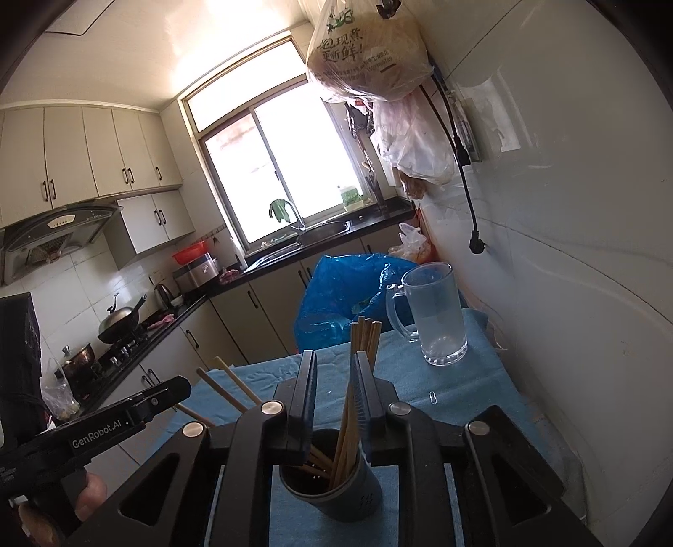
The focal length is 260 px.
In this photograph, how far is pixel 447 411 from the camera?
0.296 m

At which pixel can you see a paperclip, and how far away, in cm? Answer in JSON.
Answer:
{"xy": [433, 396], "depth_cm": 32.9}

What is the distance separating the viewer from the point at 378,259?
778 millimetres

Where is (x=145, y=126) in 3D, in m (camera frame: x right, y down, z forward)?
(-1.595, -1.411, 1.428)

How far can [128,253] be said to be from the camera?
135.3 cm

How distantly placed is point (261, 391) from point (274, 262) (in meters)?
1.105

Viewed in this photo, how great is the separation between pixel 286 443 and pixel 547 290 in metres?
0.422

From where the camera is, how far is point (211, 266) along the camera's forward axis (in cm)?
165.8

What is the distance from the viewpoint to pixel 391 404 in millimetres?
82

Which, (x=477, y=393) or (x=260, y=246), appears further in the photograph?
(x=260, y=246)

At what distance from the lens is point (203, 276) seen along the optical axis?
1.588 metres

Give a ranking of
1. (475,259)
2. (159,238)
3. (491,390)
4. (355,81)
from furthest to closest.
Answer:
(159,238) → (475,259) → (355,81) → (491,390)

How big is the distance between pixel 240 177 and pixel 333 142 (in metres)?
0.833

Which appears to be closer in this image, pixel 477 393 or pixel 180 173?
pixel 477 393

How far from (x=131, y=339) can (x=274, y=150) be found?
170.8 centimetres

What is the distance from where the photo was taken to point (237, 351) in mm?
1782

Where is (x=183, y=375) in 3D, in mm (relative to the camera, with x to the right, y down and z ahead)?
(-827, 474, 1214)

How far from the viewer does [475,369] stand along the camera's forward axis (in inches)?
13.21
